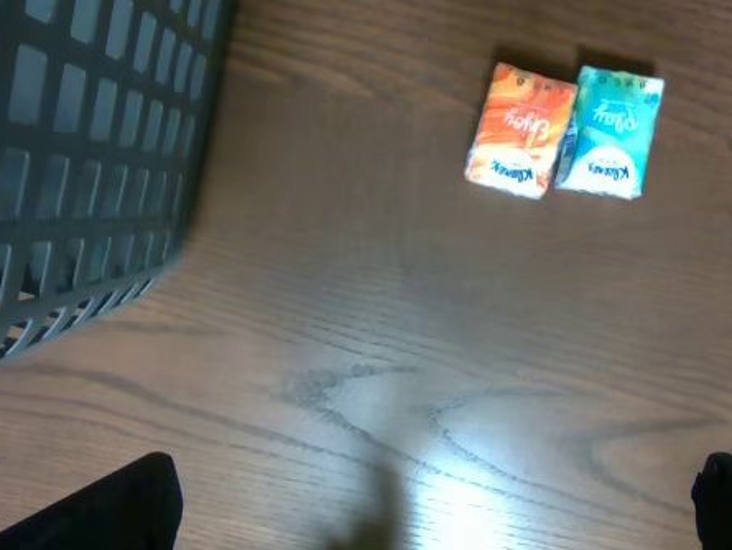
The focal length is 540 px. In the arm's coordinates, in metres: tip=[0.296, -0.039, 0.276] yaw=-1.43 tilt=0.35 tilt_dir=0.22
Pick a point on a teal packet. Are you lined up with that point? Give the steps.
Teal packet: at (609, 137)
Where the gripper would land: (441, 302)
Gap right in the image ≈ 0.101 m
Gap up in the image ≈ 0.108 m
Image right, in the arm's axes = (cos(yaw), sin(yaw)) = (cos(-1.43), sin(-1.43)) = (0.140, -0.990)
Image up, in the arm's axes = (-sin(yaw), cos(yaw)) = (0.990, 0.140)
Move = gap right × image right + gap up × image up = 0.101 × (0.140, -0.990) + 0.108 × (0.990, 0.140) = (0.121, -0.085) m
Target = tip + move = (0.296, -0.039) + (0.121, -0.085) = (0.417, -0.124) m
Length of the move = √(0.121² + (-0.085)²) = 0.148 m
Lined up (within 0.02 m)? 0.148 ≥ 0.02, so no
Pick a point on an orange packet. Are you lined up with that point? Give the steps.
Orange packet: at (528, 107)
Where the gripper would land: (441, 302)
Gap right in the image ≈ 0.052 m
Gap up in the image ≈ 0.126 m
Image right, in the arm's axes = (cos(yaw), sin(yaw)) = (cos(-1.43), sin(-1.43)) = (0.140, -0.990)
Image up, in the arm's axes = (-sin(yaw), cos(yaw)) = (0.990, 0.140)
Move = gap right × image right + gap up × image up = 0.052 × (0.140, -0.990) + 0.126 × (0.990, 0.140) = (0.132, -0.034) m
Target = tip + move = (0.296, -0.039) + (0.132, -0.034) = (0.428, -0.073) m
Length of the move = √(0.132² + (-0.034)²) = 0.136 m
Lined up (within 0.02 m)? 0.136 ≥ 0.02, so no
